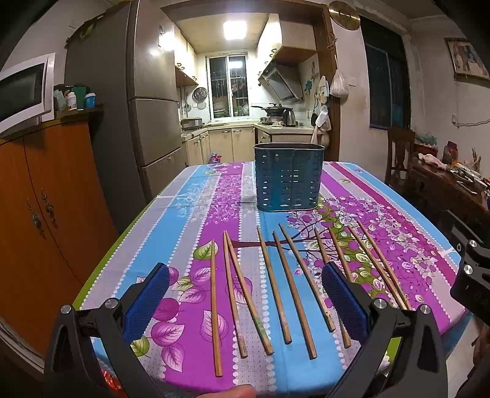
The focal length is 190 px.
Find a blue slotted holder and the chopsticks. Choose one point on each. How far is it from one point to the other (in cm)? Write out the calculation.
Blue slotted holder: pixel (288, 177), depth ≈ 37.8 cm
Chopsticks: pixel (274, 283), depth ≈ 23.8 cm
Offset in the image plane ≈ 17.3 cm
Depth offset = 37.8 − 23.8 = 14.0 cm
Straight-line distance = √(offset in the image plane² + depth offset²) = √(17.3² + 14.0²) = 22.3 cm
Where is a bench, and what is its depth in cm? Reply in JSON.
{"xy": [183, 196], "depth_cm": 51.5}
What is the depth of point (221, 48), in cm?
246.5
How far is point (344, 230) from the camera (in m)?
0.33
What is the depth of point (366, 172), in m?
0.64
